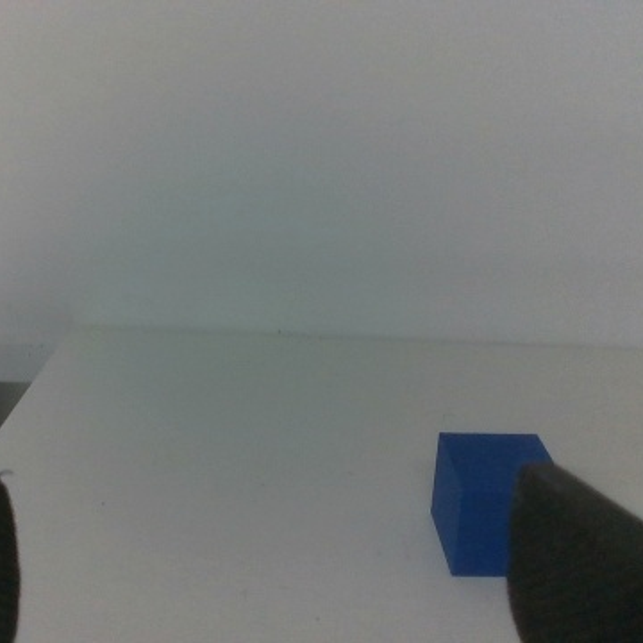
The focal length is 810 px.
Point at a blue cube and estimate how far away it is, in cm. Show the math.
Position in the image: (479, 461)
Edges: (481, 576), (494, 435)
Apparent span = sqrt((494 - 481)**2 + (576 - 435)**2) = 142 px
True span ~ 7.0 cm
Distance from the camera = focal length * true span / apparent span = 810 * 7.0 / 142 = 39.9 cm
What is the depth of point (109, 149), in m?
0.606
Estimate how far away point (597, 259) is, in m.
0.609
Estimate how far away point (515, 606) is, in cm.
11.8
